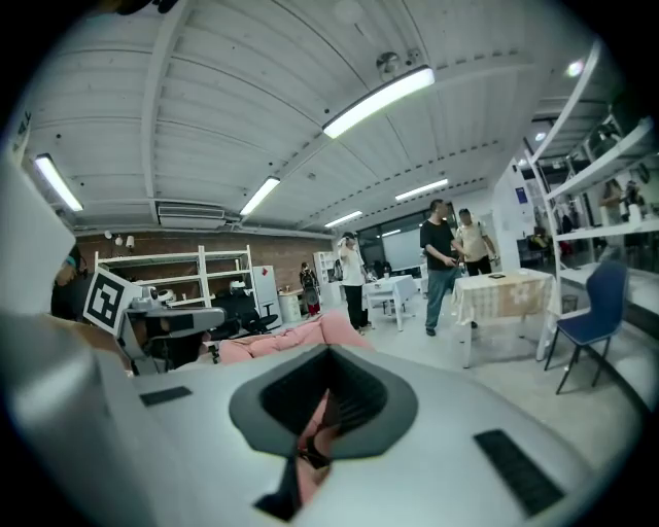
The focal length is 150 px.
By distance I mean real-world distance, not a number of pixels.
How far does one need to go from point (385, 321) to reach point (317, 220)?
325.0cm

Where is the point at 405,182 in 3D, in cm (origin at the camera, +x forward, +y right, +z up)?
(306.6, 166.3, 188.8)

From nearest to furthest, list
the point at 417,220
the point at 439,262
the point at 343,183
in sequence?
the point at 439,262 → the point at 343,183 → the point at 417,220

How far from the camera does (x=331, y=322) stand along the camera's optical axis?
2.639 ft

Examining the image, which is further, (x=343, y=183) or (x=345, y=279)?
(x=343, y=183)

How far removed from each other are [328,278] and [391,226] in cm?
269.6

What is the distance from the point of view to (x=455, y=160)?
2314 mm

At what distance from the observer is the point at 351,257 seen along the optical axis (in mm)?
2475

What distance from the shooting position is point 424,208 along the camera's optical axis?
4044 millimetres

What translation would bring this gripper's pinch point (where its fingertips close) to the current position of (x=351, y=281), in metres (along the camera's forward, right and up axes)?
(2.356, 0.335, -0.186)

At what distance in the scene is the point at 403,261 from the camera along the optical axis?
185.05 inches

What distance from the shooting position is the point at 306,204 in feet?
12.254

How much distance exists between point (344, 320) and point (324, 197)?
3368 mm

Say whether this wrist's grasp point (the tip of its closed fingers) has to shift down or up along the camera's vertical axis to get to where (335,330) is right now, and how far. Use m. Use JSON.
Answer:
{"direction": "down", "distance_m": 0.279}

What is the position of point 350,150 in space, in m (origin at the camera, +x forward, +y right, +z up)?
(2.113, 0.306, 1.823)

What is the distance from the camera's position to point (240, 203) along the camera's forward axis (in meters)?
2.933

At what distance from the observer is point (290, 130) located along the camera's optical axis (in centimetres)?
154.4

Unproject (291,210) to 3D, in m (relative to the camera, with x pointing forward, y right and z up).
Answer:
(3.907, -1.031, 1.479)

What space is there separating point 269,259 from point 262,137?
3128mm

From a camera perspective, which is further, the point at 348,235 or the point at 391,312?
the point at 391,312

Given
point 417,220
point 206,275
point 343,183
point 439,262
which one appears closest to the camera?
point 439,262

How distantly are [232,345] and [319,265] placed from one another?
183.28 inches

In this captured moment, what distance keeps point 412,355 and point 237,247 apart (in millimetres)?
4131

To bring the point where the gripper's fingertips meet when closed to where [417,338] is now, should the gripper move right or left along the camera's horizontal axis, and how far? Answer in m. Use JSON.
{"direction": "right", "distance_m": 1.179}

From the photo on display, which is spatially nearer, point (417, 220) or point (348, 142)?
point (348, 142)

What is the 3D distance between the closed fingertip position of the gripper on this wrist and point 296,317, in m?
4.106

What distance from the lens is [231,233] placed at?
3.468 m
